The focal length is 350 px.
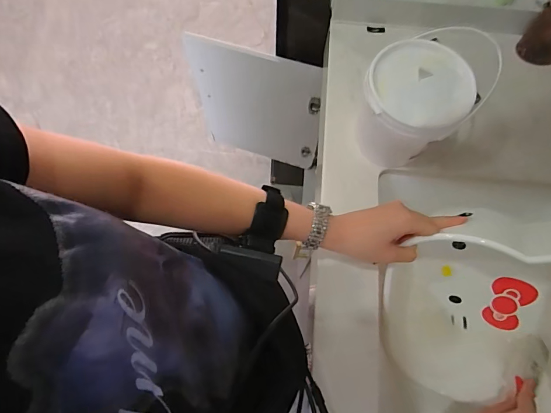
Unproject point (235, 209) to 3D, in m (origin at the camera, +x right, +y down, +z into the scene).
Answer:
(-0.041, 0.003, 0.364)

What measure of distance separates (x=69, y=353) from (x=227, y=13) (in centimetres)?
189.0

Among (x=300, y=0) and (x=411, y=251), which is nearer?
(x=411, y=251)

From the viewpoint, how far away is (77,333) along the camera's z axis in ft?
0.569

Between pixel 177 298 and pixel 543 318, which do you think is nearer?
pixel 177 298

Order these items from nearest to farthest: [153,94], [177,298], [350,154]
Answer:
[177,298] < [350,154] < [153,94]

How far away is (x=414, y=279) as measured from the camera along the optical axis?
0.560 metres

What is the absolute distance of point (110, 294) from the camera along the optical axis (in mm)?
198

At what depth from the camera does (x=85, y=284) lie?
0.190m

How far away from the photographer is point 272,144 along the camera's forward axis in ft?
3.368

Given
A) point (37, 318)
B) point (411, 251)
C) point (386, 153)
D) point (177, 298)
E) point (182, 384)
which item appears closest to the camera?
point (37, 318)

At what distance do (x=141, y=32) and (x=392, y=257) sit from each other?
1.671 m

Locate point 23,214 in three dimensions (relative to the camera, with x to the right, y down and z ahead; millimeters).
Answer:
(-129, 4, 182)

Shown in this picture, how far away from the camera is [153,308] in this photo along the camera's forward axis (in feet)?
0.750

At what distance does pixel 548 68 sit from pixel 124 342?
2.427ft

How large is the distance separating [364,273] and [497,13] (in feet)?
1.562

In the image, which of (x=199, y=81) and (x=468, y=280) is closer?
(x=468, y=280)

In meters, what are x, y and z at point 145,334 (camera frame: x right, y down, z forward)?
(-0.078, 0.076, 0.212)

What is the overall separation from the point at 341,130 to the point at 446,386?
1.338 ft

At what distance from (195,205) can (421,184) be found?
0.363 meters

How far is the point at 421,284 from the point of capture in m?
0.562

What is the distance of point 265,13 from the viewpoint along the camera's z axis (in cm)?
169.1

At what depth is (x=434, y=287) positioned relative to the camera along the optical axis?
55.6 cm
